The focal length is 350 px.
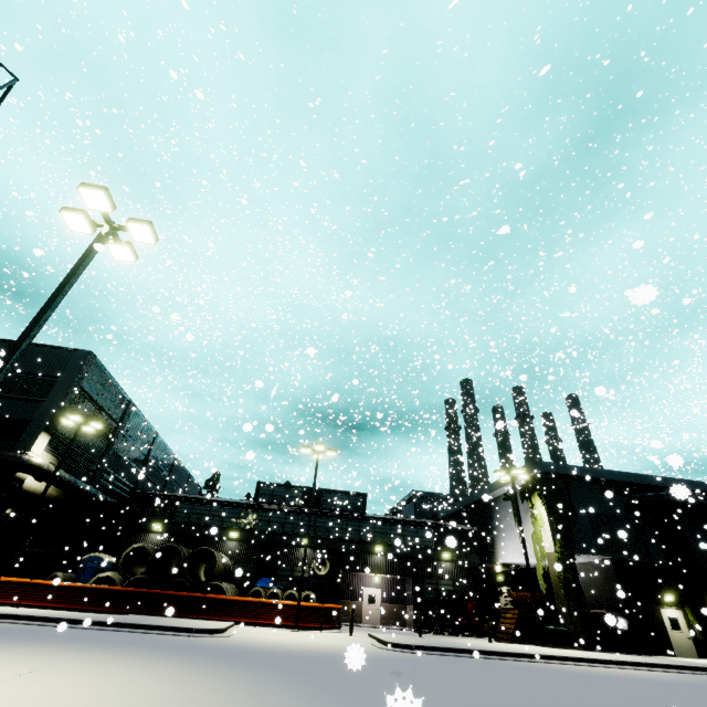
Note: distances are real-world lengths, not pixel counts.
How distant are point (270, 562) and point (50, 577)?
14370 millimetres

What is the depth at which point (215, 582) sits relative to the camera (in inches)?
836

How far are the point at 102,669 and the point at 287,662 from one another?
16.8ft

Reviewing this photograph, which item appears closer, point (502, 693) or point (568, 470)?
point (502, 693)

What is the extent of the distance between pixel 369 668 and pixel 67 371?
26.0 metres

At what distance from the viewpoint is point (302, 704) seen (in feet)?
21.7

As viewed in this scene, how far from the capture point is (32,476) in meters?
21.0

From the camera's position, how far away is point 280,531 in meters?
29.7

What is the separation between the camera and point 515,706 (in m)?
7.80

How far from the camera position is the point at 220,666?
9.30 meters

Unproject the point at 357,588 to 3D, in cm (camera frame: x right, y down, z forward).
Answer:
(33, 1987, 2992)

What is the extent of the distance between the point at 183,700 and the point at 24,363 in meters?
27.7

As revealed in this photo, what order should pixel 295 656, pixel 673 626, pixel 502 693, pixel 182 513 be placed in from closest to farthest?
pixel 502 693
pixel 295 656
pixel 673 626
pixel 182 513

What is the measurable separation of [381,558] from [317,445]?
13.5 metres

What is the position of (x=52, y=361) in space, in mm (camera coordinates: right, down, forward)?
(-21369, 588, 25094)

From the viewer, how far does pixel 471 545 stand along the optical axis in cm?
3130

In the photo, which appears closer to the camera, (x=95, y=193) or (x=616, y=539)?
(x=95, y=193)

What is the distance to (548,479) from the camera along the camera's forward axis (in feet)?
83.7

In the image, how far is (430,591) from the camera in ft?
95.1

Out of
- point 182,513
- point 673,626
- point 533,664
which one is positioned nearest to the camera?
point 533,664

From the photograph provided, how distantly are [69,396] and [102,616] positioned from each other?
14487mm

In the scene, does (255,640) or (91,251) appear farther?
(255,640)

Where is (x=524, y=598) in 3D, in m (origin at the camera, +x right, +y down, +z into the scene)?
(11.29, 16.18, 23.38)
